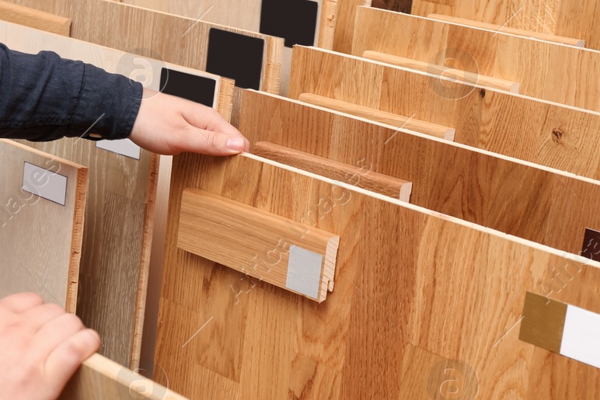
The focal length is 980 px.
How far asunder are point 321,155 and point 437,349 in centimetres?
29

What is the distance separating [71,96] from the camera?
0.99m

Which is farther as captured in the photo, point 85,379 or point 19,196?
point 19,196

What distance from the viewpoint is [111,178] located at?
120 cm

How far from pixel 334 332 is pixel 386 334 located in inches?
2.8

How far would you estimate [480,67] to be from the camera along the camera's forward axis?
1.34m

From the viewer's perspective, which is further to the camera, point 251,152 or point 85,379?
point 251,152

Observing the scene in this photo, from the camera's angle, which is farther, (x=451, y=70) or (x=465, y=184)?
(x=451, y=70)

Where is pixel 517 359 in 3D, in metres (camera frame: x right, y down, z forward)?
(0.20, 0.14, 0.88)

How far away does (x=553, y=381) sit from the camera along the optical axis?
861mm

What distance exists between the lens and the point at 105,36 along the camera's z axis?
1.50m

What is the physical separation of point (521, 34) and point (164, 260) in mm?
631

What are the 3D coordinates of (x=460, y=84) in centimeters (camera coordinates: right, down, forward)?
(19, -14, 116)

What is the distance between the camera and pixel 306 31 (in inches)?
58.7

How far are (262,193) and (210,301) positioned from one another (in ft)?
0.56

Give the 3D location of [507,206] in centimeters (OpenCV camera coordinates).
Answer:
(21, 1, 99)

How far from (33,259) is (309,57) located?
0.44m

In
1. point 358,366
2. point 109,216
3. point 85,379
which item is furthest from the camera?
point 109,216

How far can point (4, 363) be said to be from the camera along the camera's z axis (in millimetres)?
638

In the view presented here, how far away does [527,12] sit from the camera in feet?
4.87

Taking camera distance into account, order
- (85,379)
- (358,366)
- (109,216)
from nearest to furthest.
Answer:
(85,379) → (358,366) → (109,216)

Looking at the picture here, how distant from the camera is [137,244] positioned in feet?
3.85

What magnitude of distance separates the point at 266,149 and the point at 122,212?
191mm
